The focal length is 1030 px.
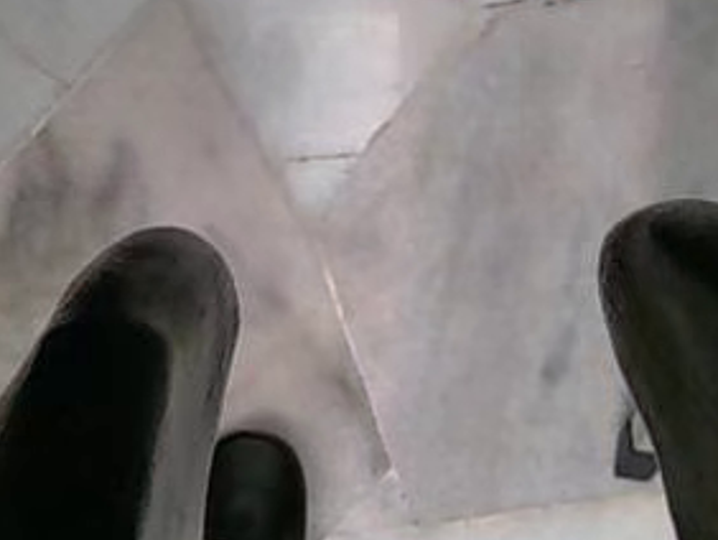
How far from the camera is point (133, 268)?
0.087 metres

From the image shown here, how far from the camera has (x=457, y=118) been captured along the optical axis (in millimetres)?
637

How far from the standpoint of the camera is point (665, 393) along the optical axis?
0.301 ft

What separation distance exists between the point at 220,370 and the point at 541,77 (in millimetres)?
571

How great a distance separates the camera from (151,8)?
2.030ft

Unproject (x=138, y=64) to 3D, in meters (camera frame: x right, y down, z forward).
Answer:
(-0.135, -0.126, 0.618)

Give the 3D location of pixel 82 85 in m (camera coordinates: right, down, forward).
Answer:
(-0.169, -0.113, 0.614)

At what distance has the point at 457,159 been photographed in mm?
637

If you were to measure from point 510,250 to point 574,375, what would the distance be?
84 millimetres

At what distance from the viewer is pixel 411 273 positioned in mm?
633

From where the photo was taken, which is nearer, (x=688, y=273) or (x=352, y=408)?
(x=688, y=273)

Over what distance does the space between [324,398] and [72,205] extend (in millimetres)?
193

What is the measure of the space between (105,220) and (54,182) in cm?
3.9

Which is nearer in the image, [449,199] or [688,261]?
[688,261]

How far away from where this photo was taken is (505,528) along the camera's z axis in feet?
2.083

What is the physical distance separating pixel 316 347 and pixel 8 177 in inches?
8.45

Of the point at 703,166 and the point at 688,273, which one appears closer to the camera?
the point at 688,273

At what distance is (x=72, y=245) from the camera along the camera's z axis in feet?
2.011

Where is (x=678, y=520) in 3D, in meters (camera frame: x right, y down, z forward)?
(0.027, 0.021, 0.091)

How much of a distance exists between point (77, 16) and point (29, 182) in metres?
0.106

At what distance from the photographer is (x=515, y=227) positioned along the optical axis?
2.097 feet
